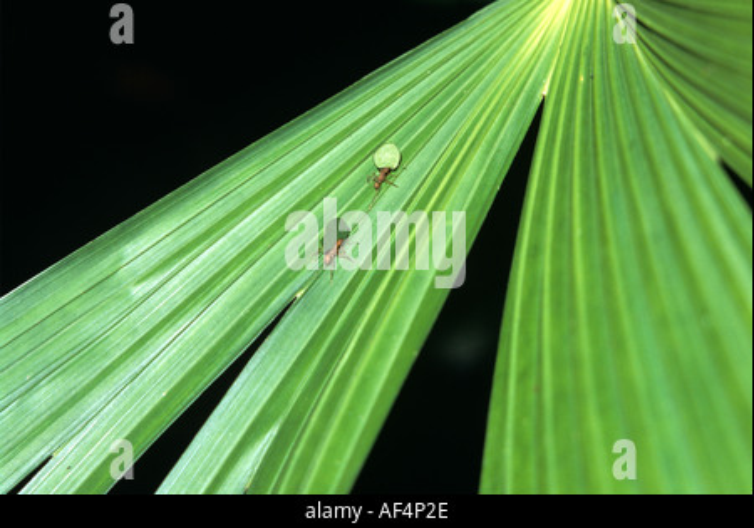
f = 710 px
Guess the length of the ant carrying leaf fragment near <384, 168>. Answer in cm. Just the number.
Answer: 1.8
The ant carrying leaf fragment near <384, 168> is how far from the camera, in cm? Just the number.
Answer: 17.9
